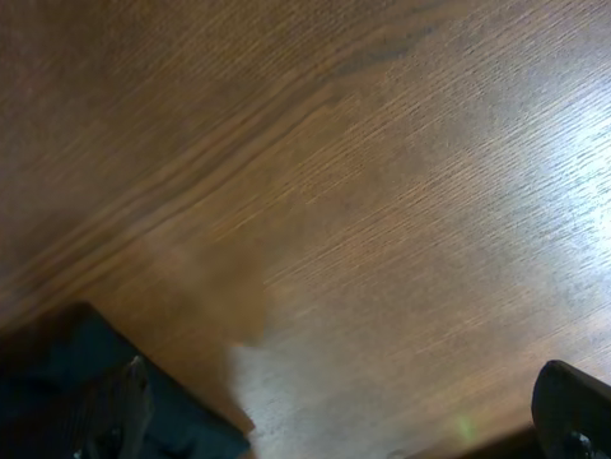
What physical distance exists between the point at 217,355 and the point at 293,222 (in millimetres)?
126

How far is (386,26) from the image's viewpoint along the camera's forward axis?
0.684 ft

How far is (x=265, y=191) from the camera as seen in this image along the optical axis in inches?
10.02

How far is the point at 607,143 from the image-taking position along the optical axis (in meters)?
0.22

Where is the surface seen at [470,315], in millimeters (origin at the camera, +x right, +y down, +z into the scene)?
(116, 60, 281)

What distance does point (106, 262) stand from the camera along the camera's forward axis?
28.7 centimetres

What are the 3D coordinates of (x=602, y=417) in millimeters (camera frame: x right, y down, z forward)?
(52, 33, 67)

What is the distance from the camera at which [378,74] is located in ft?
0.72

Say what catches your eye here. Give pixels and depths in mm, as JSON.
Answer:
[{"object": "dark cloth", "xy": [14, 381], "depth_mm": 338}]

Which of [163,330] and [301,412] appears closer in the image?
[163,330]

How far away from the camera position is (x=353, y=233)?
0.857 ft

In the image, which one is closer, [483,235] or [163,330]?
[483,235]

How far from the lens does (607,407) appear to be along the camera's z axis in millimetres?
66

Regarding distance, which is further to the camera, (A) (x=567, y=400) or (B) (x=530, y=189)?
(B) (x=530, y=189)

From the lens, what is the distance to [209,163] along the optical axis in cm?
25.0

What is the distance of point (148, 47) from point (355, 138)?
0.12 metres

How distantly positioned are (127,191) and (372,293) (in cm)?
16.9

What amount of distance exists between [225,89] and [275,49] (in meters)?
0.04
